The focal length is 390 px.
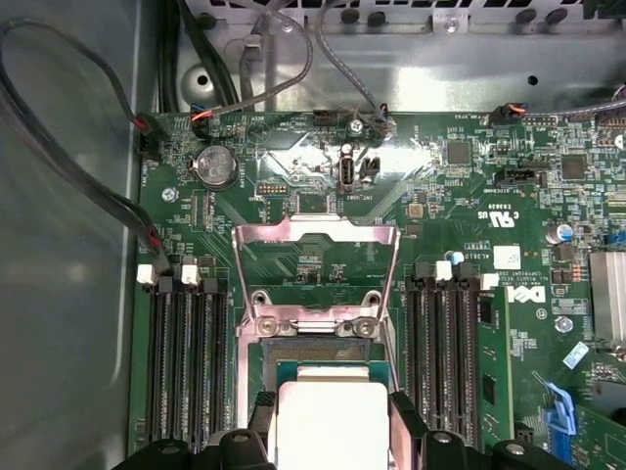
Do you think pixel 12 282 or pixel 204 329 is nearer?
pixel 12 282

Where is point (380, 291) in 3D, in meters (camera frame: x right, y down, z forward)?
(0.033, 0.025, 0.190)

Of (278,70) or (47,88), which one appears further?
(278,70)

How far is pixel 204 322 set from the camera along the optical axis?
187 mm

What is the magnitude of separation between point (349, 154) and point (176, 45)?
0.414 ft

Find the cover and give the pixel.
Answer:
(315, 232)

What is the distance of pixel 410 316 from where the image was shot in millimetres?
187

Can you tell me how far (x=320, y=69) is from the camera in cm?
21.6

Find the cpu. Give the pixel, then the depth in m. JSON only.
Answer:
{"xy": [331, 425], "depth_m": 0.143}

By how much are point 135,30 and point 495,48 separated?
7.69 inches

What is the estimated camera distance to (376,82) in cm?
21.5

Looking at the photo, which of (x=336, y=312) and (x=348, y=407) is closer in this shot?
(x=348, y=407)

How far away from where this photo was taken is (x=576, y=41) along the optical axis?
0.217 meters

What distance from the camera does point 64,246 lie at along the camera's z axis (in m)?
0.143

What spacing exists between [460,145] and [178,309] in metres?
0.163

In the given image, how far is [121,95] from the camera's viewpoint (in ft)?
0.541

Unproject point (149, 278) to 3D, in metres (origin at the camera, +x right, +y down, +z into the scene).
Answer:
(-0.075, 0.018, 0.175)

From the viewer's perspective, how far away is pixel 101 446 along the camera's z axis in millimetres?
169

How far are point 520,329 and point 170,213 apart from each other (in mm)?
183
